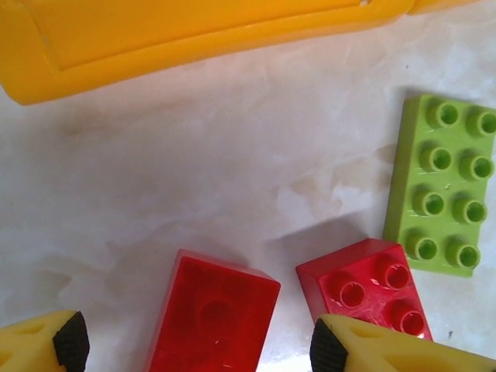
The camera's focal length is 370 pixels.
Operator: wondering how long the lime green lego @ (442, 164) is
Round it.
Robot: In the real world, the longest dimension of the lime green lego @ (442, 164) is about 6 centimetres.
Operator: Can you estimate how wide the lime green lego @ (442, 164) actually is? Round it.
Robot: Width-wise, the lime green lego @ (442, 164) comes in at 3 centimetres.
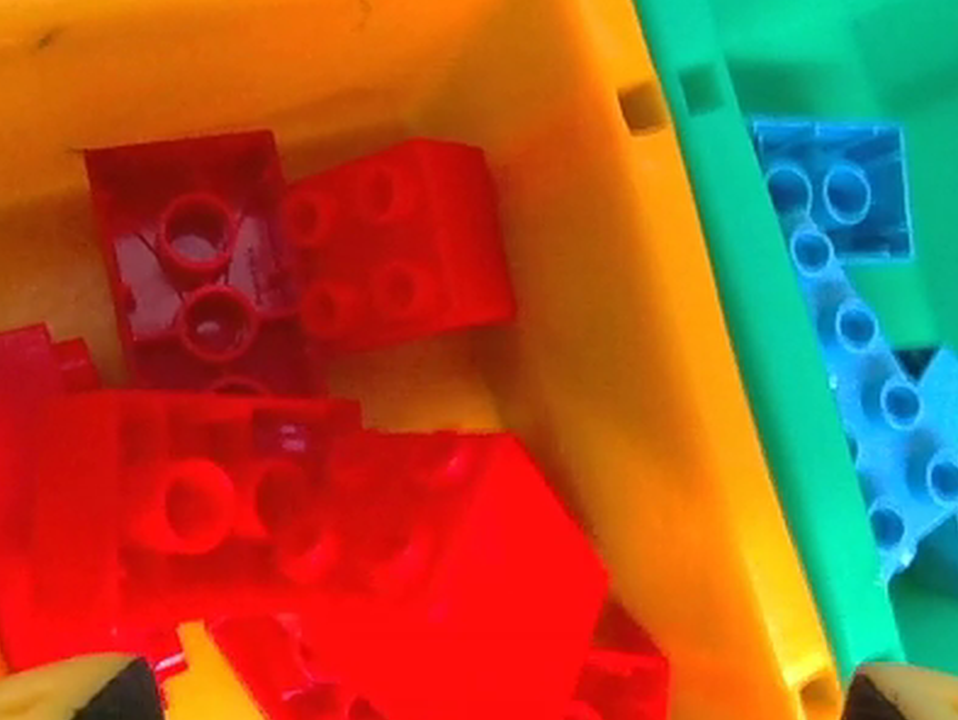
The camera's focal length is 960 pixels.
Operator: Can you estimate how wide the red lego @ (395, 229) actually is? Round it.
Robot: Width-wise, the red lego @ (395, 229) comes in at 4 centimetres.
